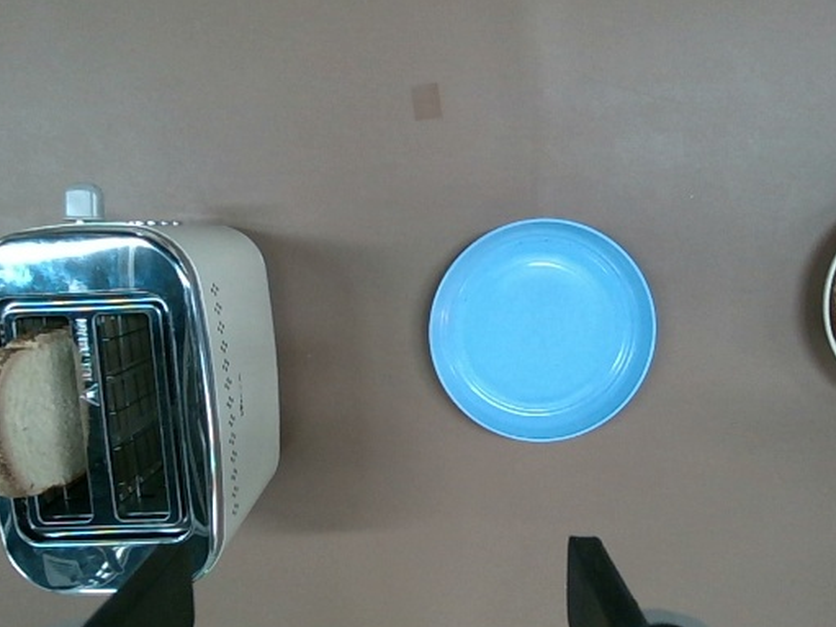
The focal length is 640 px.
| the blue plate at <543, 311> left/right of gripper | Right. |
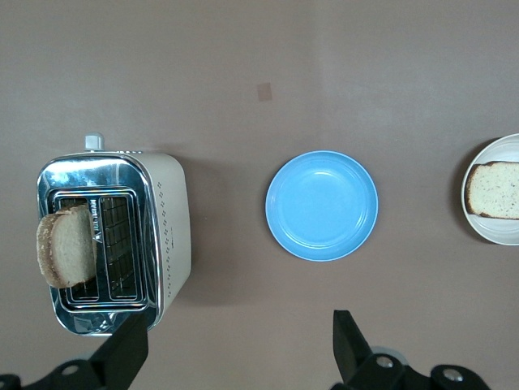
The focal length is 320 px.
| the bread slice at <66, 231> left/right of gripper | Left. |
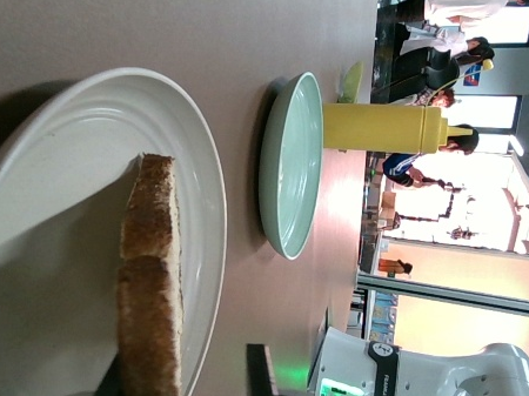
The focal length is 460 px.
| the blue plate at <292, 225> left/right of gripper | Right. |
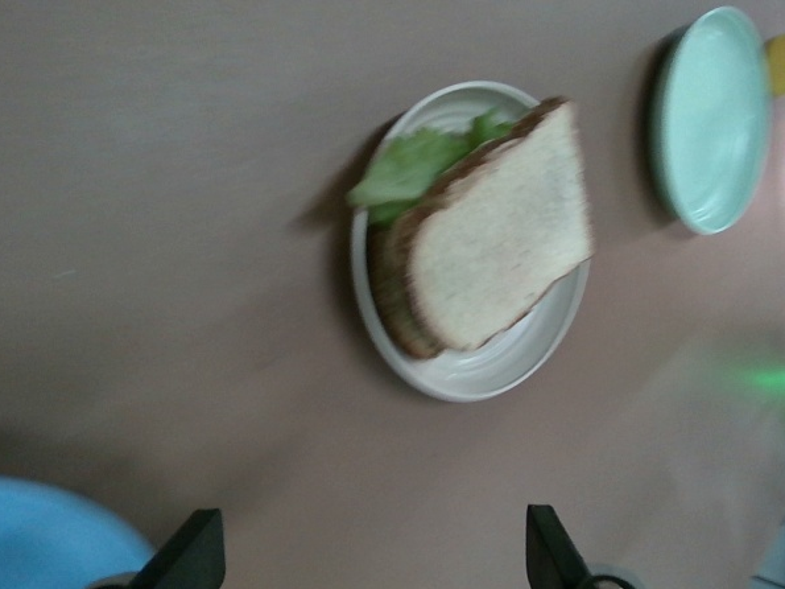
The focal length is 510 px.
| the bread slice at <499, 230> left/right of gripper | Right. |
